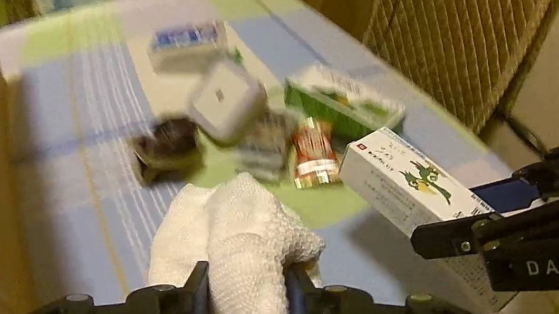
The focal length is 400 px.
The green box near (341, 102) lies at roughly 368 mm from the camera.
From the image, the width of the red packet is estimated at 35 mm.
The distance between the lens and the white waffle-weave cloth is 147 mm.
Comparing the blue-white pack with the red packet, the object at greater depth is the blue-white pack.
When the white square box near (225, 100) and the quilted chair are compared by camera distance, the farther is the quilted chair.
